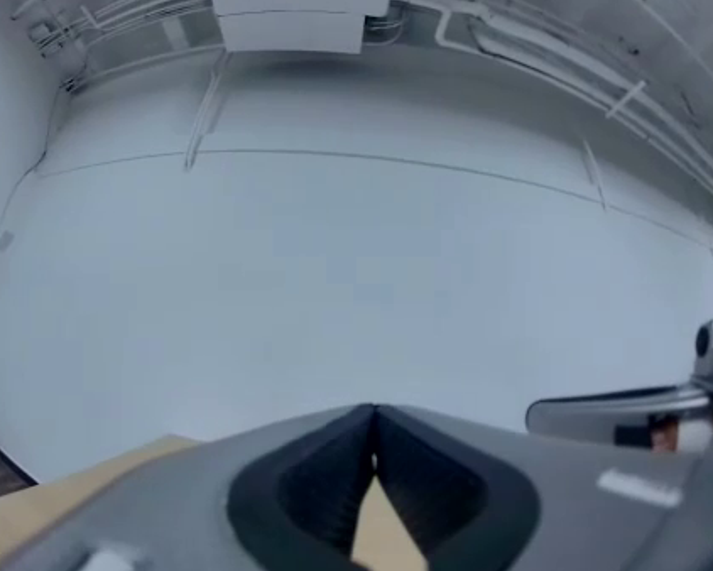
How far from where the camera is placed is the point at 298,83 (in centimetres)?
129.7

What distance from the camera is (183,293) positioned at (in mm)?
939

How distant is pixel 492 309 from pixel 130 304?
157.5cm

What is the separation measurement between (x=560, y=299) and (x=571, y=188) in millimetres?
805

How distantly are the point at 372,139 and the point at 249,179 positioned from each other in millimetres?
651

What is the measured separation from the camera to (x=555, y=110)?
1490 mm

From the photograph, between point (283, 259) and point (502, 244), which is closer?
point (283, 259)

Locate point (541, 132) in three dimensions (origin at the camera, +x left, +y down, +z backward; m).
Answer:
(-1.287, -1.066, -1.380)

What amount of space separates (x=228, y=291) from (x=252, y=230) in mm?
276

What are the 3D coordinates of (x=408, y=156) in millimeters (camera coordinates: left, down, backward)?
(-260, -656, -1194)

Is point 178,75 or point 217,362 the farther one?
point 178,75

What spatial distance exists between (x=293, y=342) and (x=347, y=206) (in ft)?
2.017

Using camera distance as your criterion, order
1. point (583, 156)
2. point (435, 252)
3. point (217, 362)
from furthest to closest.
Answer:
point (583, 156) > point (435, 252) > point (217, 362)

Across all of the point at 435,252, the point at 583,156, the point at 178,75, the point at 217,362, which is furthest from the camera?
the point at 583,156

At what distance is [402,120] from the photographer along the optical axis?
4.155 feet

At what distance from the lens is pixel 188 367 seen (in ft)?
2.860

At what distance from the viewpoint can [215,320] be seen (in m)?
0.927

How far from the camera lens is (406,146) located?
3.980ft

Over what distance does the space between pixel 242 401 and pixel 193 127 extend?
138.0cm

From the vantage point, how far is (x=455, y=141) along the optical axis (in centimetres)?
125.8

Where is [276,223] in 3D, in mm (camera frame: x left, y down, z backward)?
(343, -264, -1045)

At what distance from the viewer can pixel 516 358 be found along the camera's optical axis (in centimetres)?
96.9
